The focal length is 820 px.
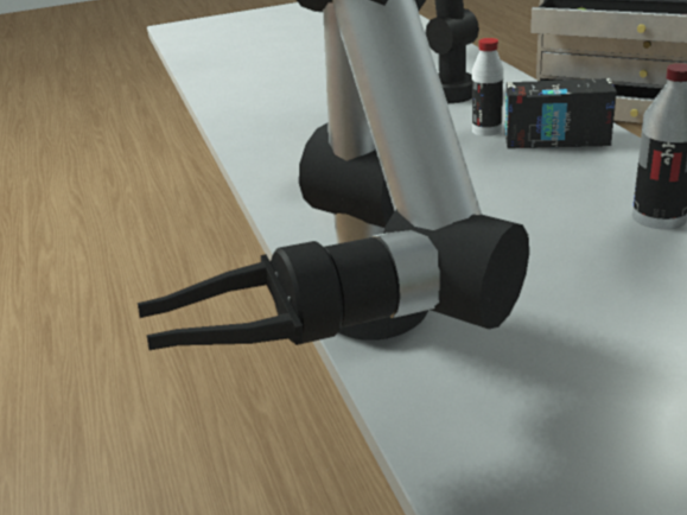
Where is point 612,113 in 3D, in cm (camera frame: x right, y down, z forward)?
(41.2, -22.1, 126.2)

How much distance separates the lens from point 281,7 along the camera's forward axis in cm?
218.7

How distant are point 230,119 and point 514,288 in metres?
0.898

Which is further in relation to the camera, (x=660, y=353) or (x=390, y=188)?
(x=660, y=353)

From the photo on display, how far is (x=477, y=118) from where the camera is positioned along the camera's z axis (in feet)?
4.435

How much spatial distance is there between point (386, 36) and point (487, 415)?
0.366 m

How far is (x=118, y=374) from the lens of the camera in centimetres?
190.5

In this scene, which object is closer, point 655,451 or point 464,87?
point 655,451

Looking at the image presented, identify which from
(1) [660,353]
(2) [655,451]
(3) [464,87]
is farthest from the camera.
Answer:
(3) [464,87]

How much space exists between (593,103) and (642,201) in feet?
0.837

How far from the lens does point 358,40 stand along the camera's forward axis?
736 millimetres

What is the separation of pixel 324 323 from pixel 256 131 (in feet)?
2.765

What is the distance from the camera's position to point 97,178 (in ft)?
9.382

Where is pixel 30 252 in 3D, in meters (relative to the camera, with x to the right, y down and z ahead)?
(-0.928, -0.016, 2.442)

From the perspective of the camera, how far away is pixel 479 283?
2.231ft

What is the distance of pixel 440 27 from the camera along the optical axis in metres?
1.438

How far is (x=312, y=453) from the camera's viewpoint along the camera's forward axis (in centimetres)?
163.7

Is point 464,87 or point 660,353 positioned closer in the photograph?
point 660,353

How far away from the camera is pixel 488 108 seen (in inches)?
52.56

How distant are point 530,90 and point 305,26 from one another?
2.903 feet

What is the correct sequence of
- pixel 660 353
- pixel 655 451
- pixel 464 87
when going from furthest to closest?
pixel 464 87, pixel 660 353, pixel 655 451

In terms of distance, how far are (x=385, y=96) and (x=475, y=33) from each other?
80.5cm

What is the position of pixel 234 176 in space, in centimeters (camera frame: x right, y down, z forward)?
(-17.2, -12.8, 130.0)
